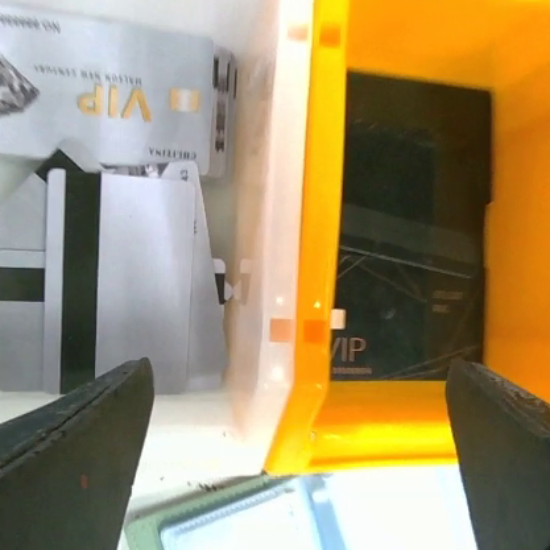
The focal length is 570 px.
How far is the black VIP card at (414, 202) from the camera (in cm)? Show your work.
True size ~ 13.3 cm
Edges: (405, 379), (421, 82)
Apparent size = sqrt((421 - 405)**2 + (379 - 82)**2) = 297 px
Depth = focal length * true size / apparent size = 570 * 13.3 / 297 = 25.5 cm
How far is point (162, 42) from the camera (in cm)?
22.2
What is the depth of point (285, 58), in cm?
16.7
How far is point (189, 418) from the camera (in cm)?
22.2
